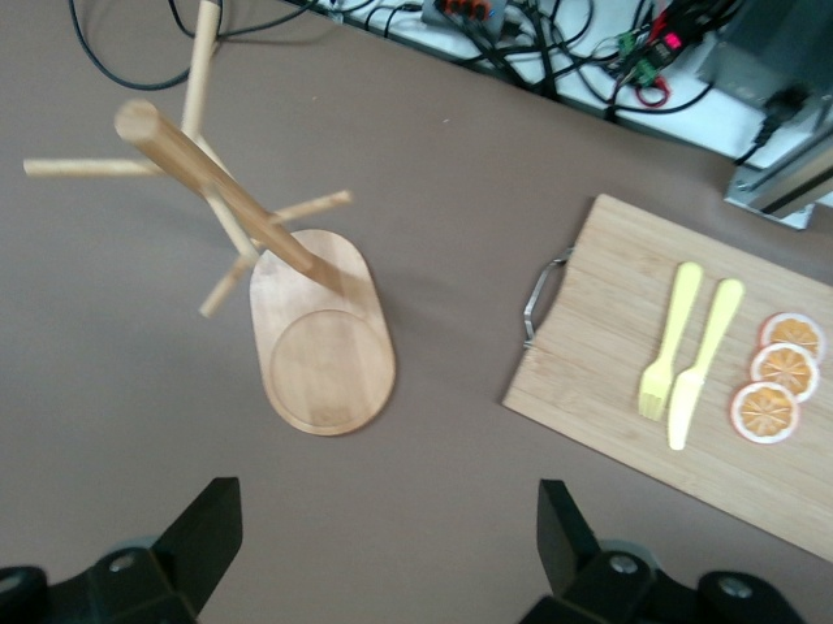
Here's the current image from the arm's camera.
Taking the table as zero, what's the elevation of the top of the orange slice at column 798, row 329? 20 mm
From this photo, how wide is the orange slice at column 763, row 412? 58 mm
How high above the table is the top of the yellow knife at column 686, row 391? 23 mm
